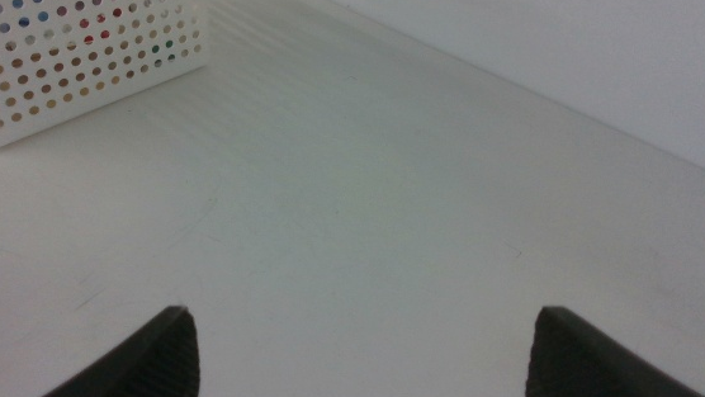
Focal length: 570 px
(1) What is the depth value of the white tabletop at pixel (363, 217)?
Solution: about 48.1 cm
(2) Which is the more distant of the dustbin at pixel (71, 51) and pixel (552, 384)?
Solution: the dustbin at pixel (71, 51)
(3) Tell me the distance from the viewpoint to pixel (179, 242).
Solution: about 45.5 cm
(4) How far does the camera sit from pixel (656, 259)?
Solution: about 45.8 cm
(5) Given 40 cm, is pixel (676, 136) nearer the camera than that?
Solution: no
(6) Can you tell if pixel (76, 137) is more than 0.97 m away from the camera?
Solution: no
